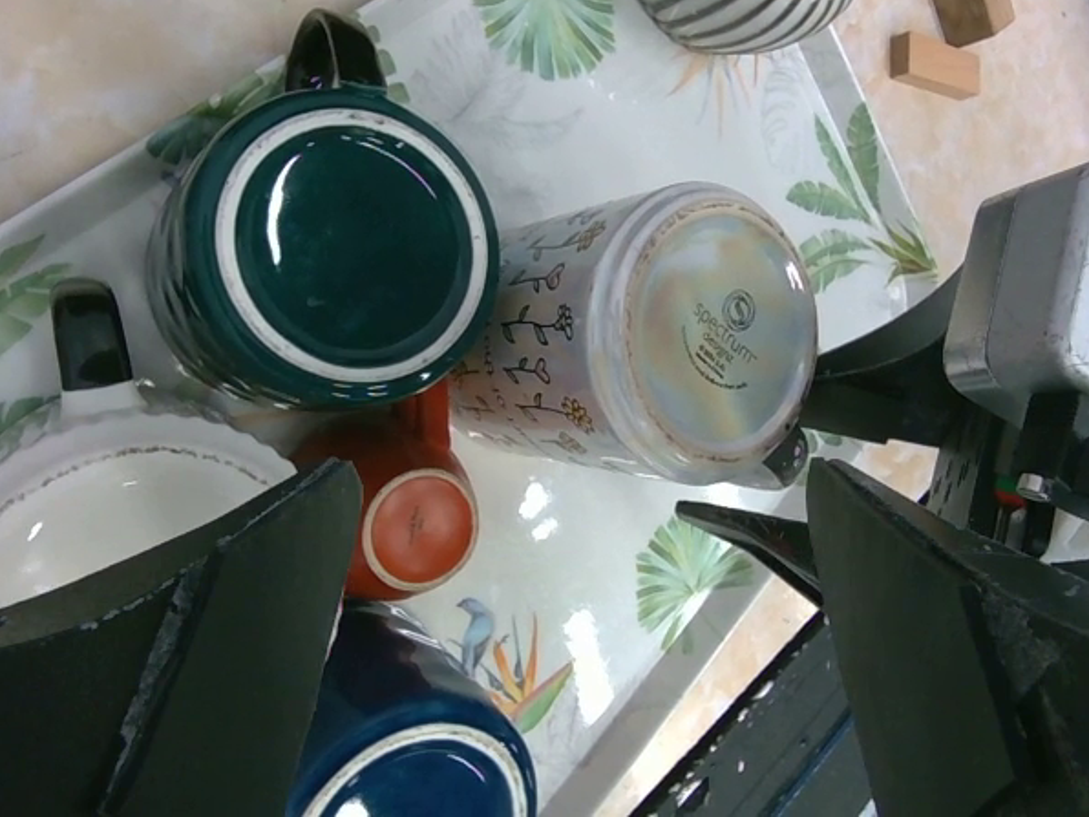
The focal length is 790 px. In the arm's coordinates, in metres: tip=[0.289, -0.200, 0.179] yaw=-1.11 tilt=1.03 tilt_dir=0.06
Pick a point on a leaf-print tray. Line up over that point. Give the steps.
Leaf-print tray: pixel (591, 607)
Going straight down, the gripper lands at: (380, 452)
Offset right in the picture: about 0.112 m
Offset up in the picture: about -0.073 m
Picture right, in the arm's axes = (cos(yaw), sin(yaw)) = (cos(-1.11), sin(-1.11)) = (0.445, -0.896)
Picture up, in the arm's axes = (-sin(yaw), cos(yaw)) = (0.896, 0.445)
Move = offset right * picture right + offset up * picture up = 0.112 * (0.445, -0.896) + (-0.073) * (0.896, 0.445) = (-0.016, -0.133) m
New position = tip + move = (0.289, -0.200) + (-0.016, -0.133) = (0.273, -0.333) m
Length of the move = sqrt((-0.016)^2 + (-0.133)^2) = 0.134 m
Lined up before the move (within 0.02 m)? 0.134 >= 0.02, so no
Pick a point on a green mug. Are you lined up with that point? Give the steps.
Green mug: pixel (322, 251)
Going straight down, the gripper lands at: (380, 452)
Offset right in the picture: about -0.030 m
Offset up in the picture: about 0.053 m
Picture right, in the arm's axes = (cos(yaw), sin(yaw)) = (cos(-1.11), sin(-1.11)) = (0.445, -0.896)
Picture up, in the arm's axes = (-sin(yaw), cos(yaw)) = (0.896, 0.445)
Move = offset right * picture right + offset up * picture up = -0.030 * (0.445, -0.896) + 0.053 * (0.896, 0.445) = (0.034, 0.050) m
New position = tip + move = (0.289, -0.200) + (0.034, 0.050) = (0.323, -0.150) m
Length of the move = sqrt(0.034^2 + 0.050^2) = 0.060 m
Lined up (within 0.02 m)? 0.060 >= 0.02, so no
